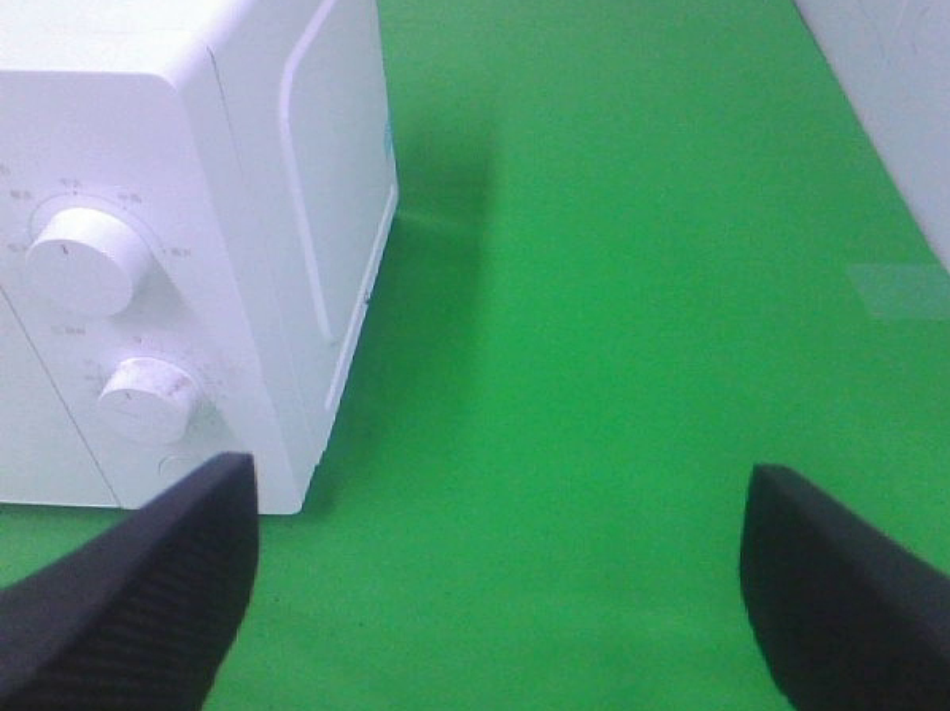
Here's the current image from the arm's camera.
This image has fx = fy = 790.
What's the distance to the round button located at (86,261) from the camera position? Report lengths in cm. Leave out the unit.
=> 27.4
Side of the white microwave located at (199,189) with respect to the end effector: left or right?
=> left
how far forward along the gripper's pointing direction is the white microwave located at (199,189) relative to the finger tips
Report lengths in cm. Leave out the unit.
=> 17.0
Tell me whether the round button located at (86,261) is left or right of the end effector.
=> left
